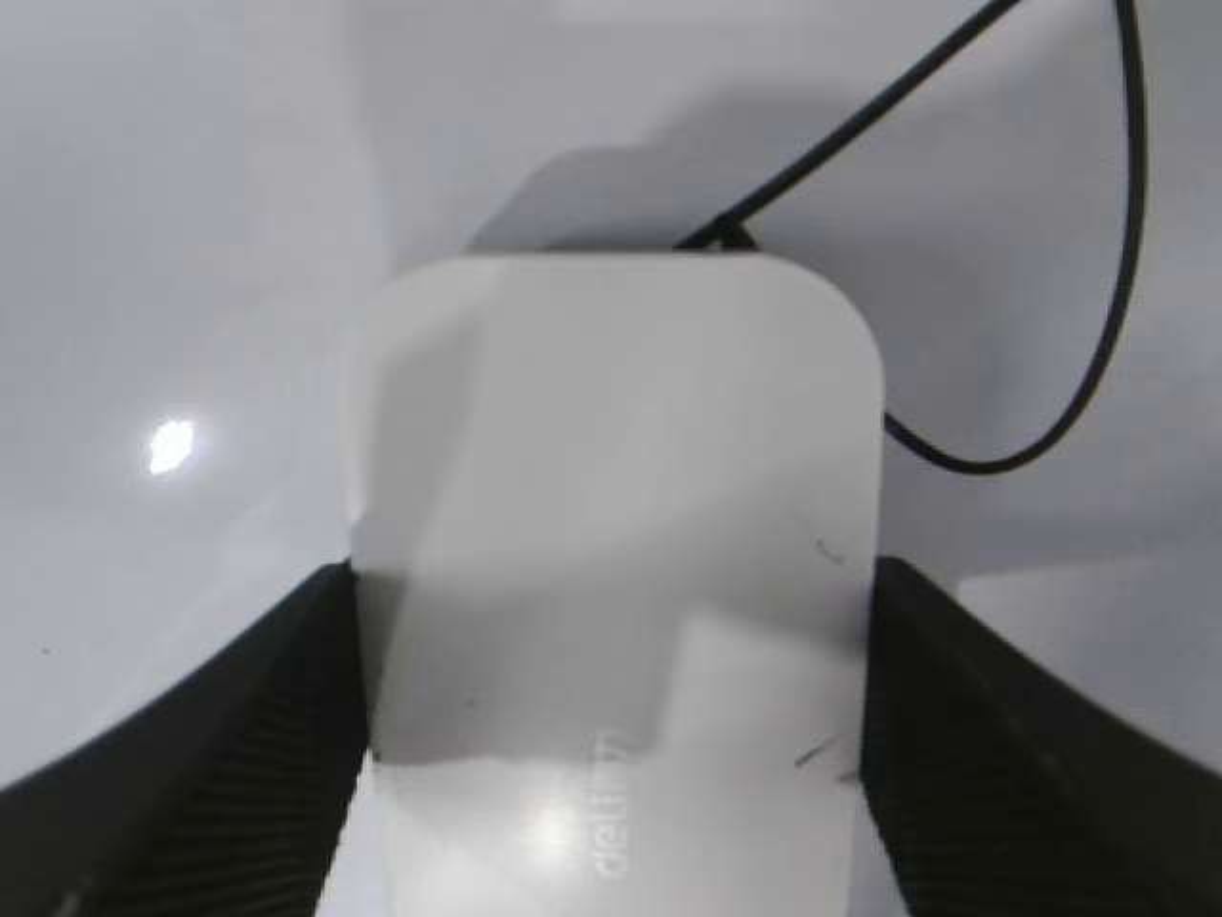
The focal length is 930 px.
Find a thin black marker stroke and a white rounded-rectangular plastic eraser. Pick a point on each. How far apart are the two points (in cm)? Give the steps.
Thin black marker stroke: pixel (1098, 369), depth ≈ 13.4 cm
White rounded-rectangular plastic eraser: pixel (623, 554), depth ≈ 10.9 cm
Offset in the image plane ≈ 7.1 cm
Depth offset = 13.4 - 10.9 = 2.5 cm
Distance = √(offset in the image plane² + depth offset²) = √(7.1² + 2.5²) = 7.5 cm
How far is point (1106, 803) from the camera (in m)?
0.068
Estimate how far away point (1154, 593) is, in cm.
14.6
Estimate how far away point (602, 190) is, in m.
0.131
